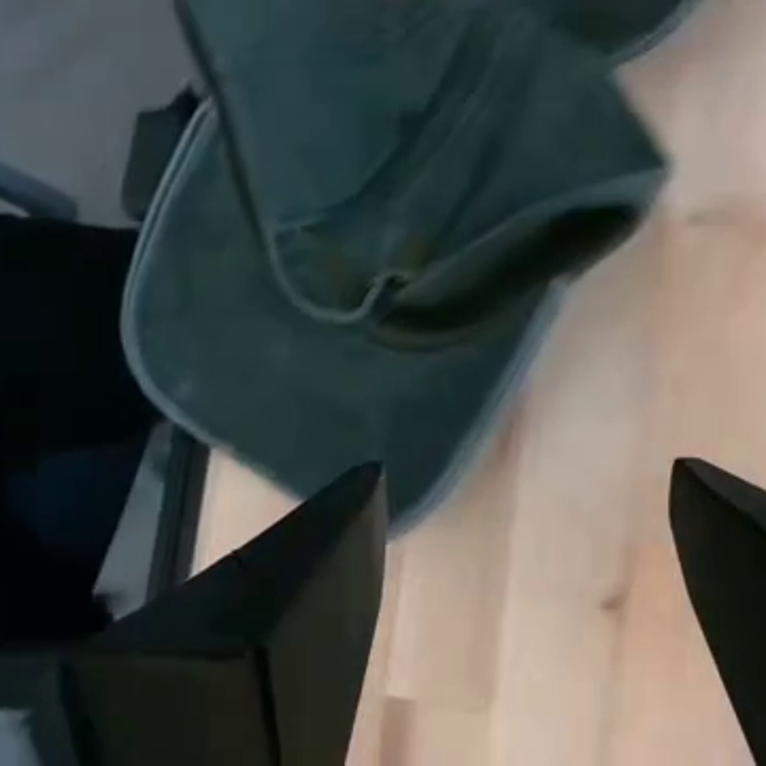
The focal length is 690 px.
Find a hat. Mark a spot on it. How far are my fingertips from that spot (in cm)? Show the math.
Where the fingertips would meet: at (547, 502), depth ≈ 10.9 cm
Hat: at (418, 167), depth ≈ 29.6 cm
Forward = object depth − fingertip depth = 29.6 − 10.9 = 18.7 cm
Right of the fingertips ≈ -3.7 cm
Down from the fingertips ≈ -11.1 cm
Distance = √(forward² + right² + down²) = √(18.7² + (-3.7)² + (-11.1)²) = 22.1 cm
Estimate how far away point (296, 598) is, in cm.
6.4
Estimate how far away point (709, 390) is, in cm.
26.7
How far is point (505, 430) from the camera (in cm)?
28.3
